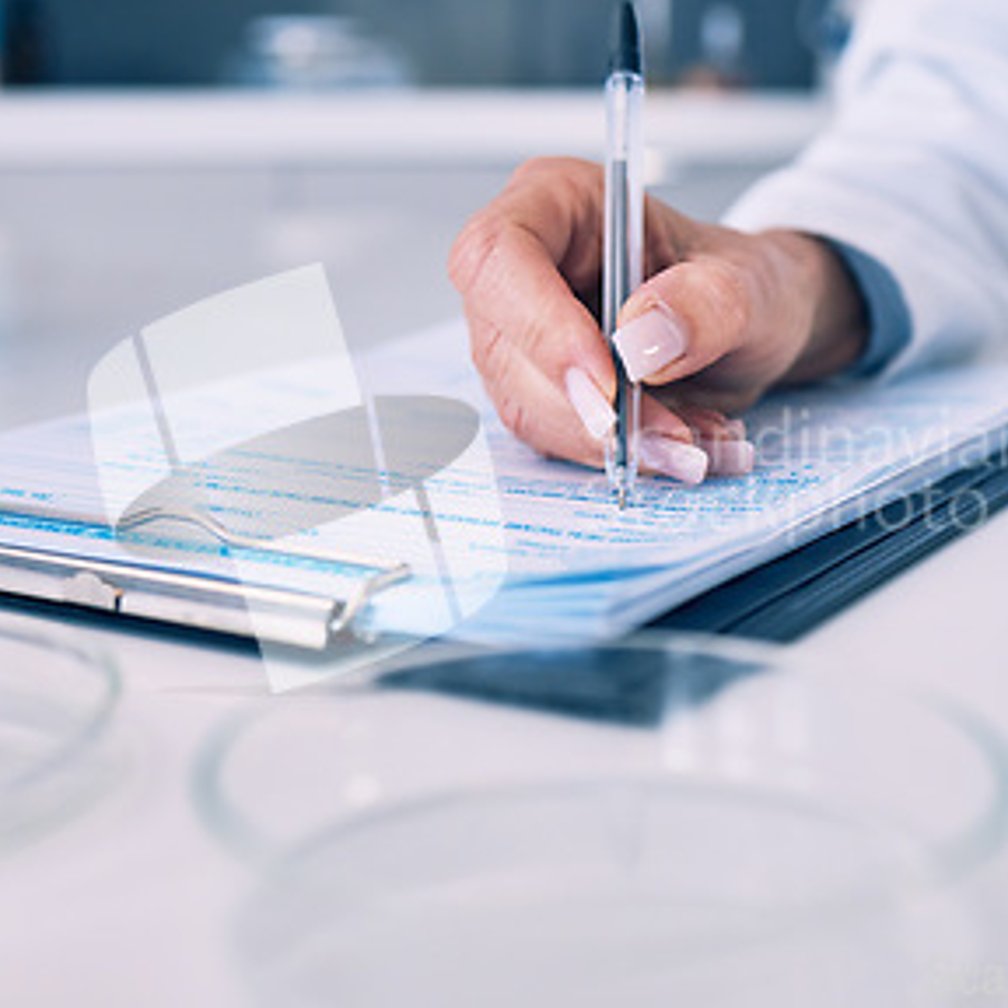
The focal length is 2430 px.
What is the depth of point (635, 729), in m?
0.512
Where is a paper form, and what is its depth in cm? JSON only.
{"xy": [502, 537], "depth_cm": 60.0}
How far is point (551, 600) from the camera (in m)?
0.546
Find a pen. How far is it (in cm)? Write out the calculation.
Location: (624, 236)
Endpoints: (621, 505), (628, 1)
Apparent span = sqrt((628 - 621)**2 + (505 - 1)**2) = 504 px
True span ~ 13.3 cm
Depth = focal length * true span / apparent span = 2430 * 13.3 / 504 = 64.1 cm
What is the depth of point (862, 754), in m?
0.490
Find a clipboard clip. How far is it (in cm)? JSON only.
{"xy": [141, 579], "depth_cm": 57.0}
